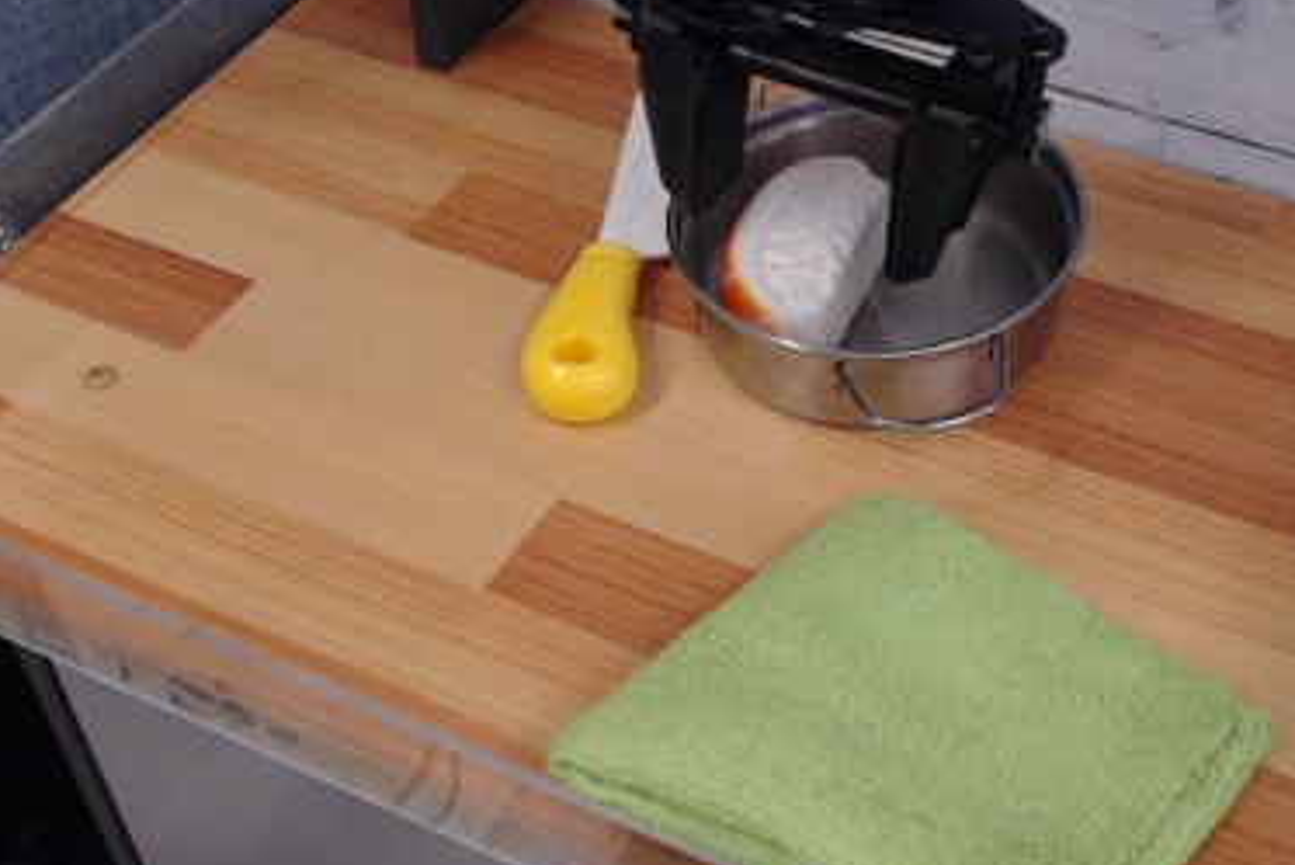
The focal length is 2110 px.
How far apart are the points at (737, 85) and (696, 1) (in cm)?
3.4
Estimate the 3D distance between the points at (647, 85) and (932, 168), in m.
0.07
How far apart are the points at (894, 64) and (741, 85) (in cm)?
5.0
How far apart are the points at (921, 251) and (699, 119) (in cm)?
5.9
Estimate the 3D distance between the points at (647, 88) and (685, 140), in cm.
1.5
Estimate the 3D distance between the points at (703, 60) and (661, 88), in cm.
1.2
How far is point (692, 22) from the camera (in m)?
0.46
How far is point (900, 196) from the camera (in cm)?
45.8
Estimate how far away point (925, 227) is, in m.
0.46
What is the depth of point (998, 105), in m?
0.45
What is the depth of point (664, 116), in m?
0.47
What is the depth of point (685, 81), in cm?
46.3
